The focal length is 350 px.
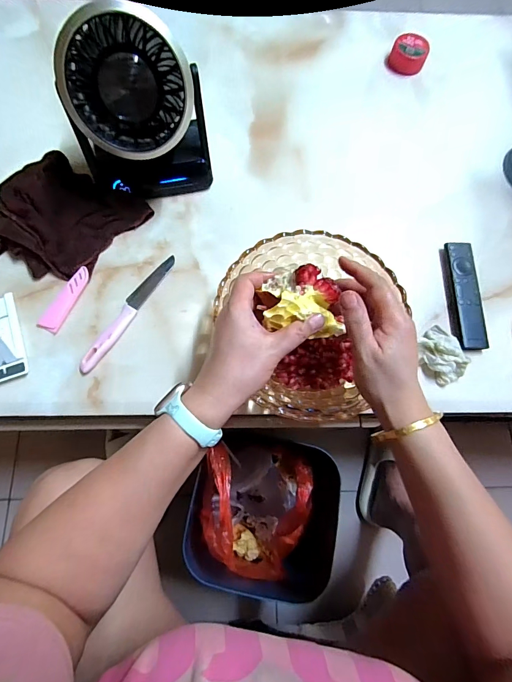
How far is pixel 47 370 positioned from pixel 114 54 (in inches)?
14.66

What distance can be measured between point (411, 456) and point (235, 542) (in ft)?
1.489

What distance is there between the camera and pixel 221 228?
52.9cm

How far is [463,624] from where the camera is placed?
0.299m

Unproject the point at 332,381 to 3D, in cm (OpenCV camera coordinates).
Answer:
(9.5, 5.0, 43.6)

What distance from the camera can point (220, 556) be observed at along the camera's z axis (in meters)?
0.488

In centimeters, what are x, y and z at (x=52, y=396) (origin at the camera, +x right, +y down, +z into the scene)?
(-25.7, 7.0, 44.5)

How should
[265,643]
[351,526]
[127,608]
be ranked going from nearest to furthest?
[265,643] → [127,608] → [351,526]

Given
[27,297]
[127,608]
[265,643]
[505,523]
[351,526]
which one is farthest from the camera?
[351,526]

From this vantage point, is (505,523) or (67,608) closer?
(67,608)

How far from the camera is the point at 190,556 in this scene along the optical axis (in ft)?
1.753

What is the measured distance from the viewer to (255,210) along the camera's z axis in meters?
0.541

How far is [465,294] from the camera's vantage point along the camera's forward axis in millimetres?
491

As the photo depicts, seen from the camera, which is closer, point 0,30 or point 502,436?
point 0,30

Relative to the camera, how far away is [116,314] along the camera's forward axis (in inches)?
18.74

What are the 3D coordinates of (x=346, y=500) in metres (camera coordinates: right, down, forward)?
(0.217, 0.384, 0.848)

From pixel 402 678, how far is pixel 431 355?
1.087 feet

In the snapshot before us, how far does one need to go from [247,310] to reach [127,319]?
0.709 ft

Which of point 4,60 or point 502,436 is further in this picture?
point 502,436

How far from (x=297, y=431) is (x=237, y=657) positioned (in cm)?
63.7

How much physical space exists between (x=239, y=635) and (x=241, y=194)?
528mm

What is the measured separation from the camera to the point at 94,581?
28.4cm

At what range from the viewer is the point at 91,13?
35.2cm
